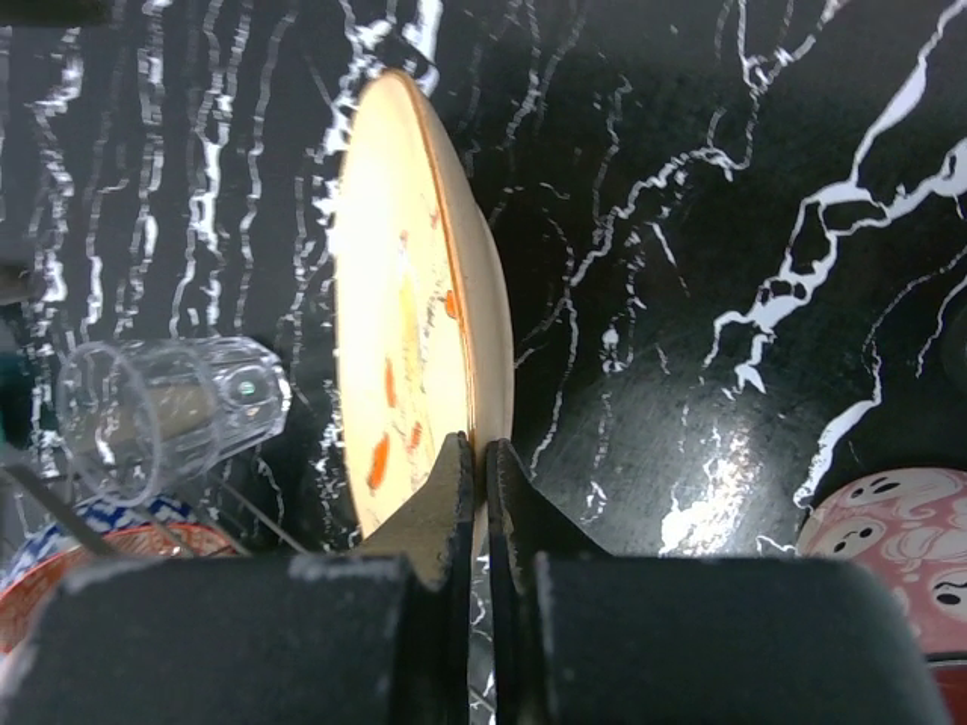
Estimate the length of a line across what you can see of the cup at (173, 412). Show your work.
True size ≈ 7.4 cm
Edge pixels: (170, 340), (176, 483)
Apparent size = √((176 - 170)² + (483 - 340)²) = 143 px
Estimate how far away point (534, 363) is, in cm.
27.3
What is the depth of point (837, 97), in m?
0.201
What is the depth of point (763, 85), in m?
0.211
